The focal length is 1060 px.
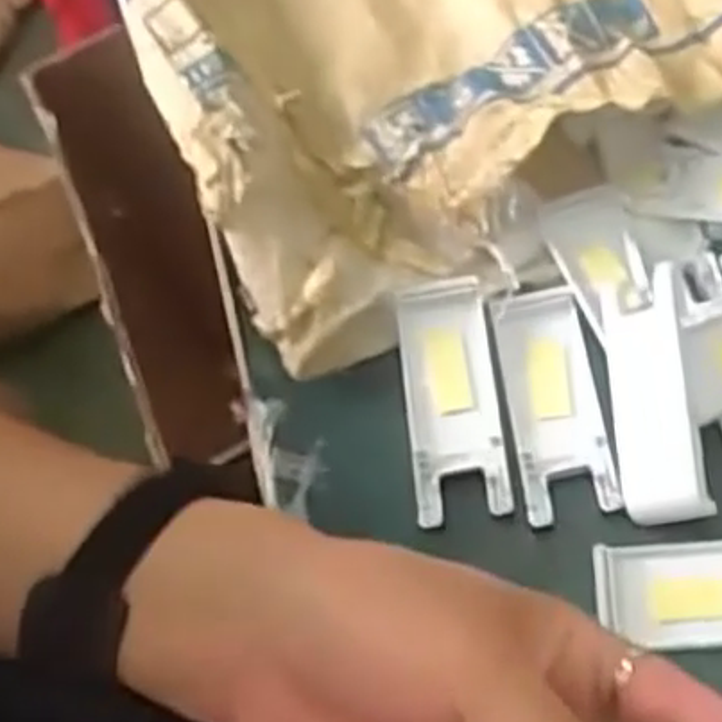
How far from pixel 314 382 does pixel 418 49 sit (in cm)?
18.0

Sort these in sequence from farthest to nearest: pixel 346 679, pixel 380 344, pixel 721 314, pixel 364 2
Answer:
pixel 364 2 → pixel 380 344 → pixel 721 314 → pixel 346 679

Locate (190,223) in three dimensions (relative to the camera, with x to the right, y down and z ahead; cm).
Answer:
(-16.9, -14.3, 112.0)

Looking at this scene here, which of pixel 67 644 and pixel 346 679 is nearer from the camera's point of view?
pixel 346 679

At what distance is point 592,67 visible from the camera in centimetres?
50.1

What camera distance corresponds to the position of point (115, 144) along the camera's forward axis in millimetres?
1088

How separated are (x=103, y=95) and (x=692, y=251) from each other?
0.739m

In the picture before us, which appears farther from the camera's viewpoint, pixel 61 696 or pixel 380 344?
pixel 380 344

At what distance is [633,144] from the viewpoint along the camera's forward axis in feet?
1.685

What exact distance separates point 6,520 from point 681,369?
25.3 cm

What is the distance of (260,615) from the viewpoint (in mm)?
320

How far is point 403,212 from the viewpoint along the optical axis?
51.3 centimetres

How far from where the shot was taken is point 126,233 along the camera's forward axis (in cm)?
114.4

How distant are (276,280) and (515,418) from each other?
4.80 inches

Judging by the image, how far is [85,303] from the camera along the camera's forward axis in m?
1.539

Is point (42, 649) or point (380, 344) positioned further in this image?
point (380, 344)

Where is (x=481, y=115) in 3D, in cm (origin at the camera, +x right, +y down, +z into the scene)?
(5.5, -11.4, 48.7)

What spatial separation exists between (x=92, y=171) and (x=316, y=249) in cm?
67.6

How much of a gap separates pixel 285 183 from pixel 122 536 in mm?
206

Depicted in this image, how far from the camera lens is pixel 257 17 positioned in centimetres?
56.5

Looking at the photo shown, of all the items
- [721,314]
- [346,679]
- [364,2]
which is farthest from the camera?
[364,2]

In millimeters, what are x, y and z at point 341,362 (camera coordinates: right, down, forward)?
(-8, -1, 509)

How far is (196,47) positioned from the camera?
54.0cm
